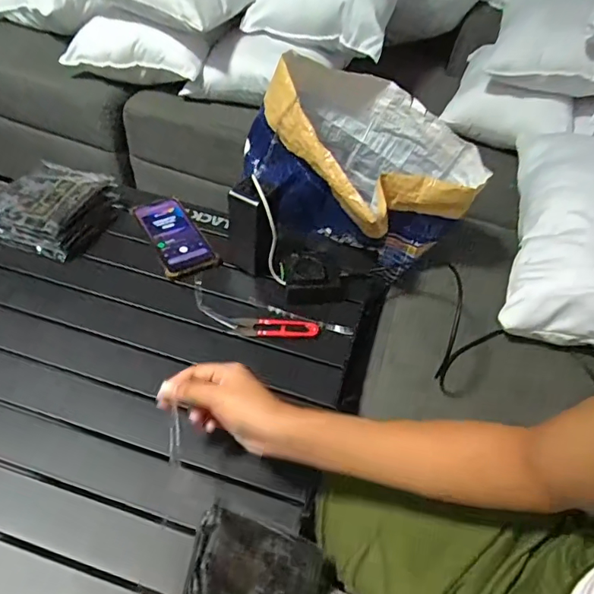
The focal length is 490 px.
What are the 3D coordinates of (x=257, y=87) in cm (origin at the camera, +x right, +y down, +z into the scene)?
(-8.5, -44.5, 104.9)

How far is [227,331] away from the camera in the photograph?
0.647m

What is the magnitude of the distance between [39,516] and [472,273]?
2.222 ft

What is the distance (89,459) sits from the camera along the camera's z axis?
20.32 inches

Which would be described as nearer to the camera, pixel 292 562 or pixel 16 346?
pixel 292 562

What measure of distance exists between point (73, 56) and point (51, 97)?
145mm

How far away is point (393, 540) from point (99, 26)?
112.0 centimetres

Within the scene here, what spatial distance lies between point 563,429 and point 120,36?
43.55 inches

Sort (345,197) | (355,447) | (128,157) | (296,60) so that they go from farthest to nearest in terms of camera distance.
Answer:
(128,157) → (296,60) → (345,197) → (355,447)

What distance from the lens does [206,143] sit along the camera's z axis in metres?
1.146

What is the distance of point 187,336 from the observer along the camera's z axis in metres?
0.641

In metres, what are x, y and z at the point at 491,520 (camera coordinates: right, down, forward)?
(0.186, 0.214, 0.472)

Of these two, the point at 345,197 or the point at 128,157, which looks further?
the point at 128,157

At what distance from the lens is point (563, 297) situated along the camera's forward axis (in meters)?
0.685

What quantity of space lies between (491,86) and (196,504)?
38.06 inches

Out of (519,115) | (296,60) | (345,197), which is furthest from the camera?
(519,115)

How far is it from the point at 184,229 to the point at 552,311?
1.780 ft

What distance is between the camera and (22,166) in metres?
1.404

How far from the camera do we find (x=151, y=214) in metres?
0.776

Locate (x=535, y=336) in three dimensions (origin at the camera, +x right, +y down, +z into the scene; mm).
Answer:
(340, 57, 702)

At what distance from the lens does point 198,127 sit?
112.7 centimetres

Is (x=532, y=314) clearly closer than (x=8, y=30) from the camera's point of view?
Yes

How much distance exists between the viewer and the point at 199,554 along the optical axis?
1.352ft
